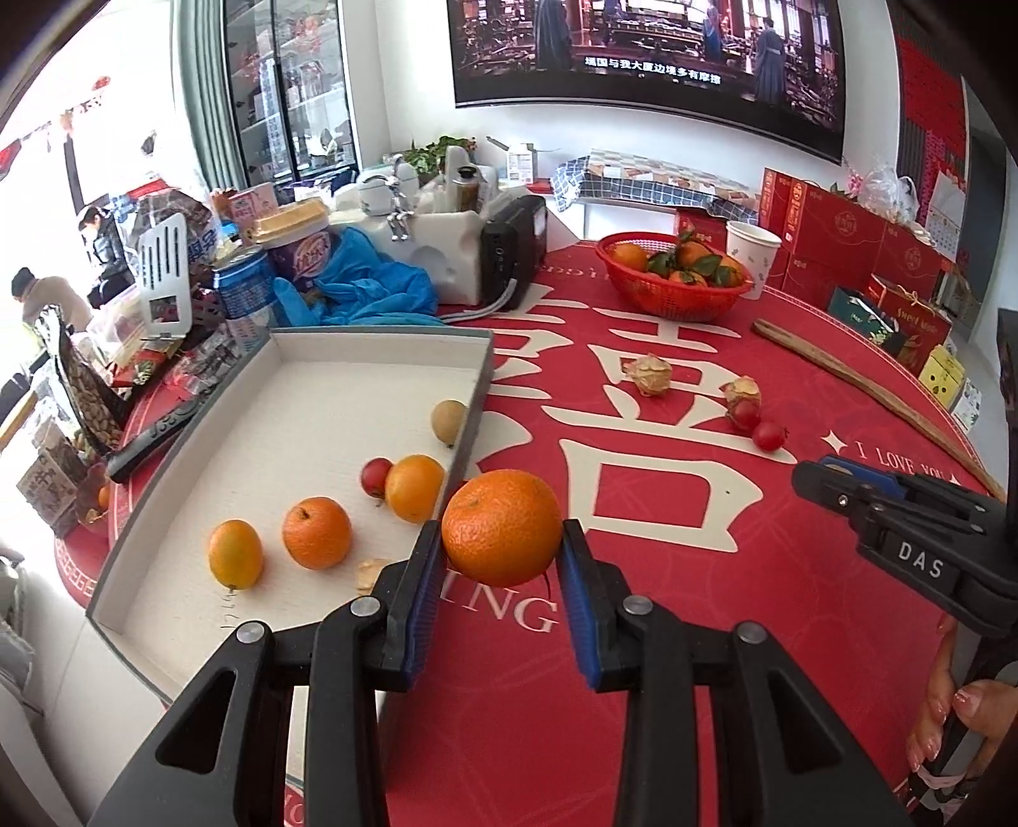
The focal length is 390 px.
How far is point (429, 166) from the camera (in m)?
1.55
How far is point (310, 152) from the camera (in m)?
1.57
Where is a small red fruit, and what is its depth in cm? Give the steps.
Pixel: (374, 475)
Edge pixels: (369, 496), (379, 457)
Apparent size = sqrt((379 - 369)^2 + (496 - 457)^2) = 40 px
True size ≈ 2.2 cm
Depth = focal length * true size / apparent size = 390 * 2.2 / 40 = 21.5 cm
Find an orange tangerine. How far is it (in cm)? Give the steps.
Pixel: (501, 527)
Edge pixels: (441, 521), (561, 534)
Apparent size = sqrt((561 - 441)^2 + (534 - 521)^2) = 121 px
True size ≈ 3.4 cm
Depth = focal length * true size / apparent size = 390 * 3.4 / 121 = 11.0 cm
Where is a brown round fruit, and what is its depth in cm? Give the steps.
Pixel: (446, 420)
Edge pixels: (438, 439), (454, 400)
Apparent size = sqrt((454 - 438)^2 + (439 - 400)^2) = 42 px
True size ≈ 2.5 cm
Depth = focal length * true size / apparent size = 390 * 2.5 / 42 = 23.2 cm
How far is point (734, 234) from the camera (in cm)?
35.2
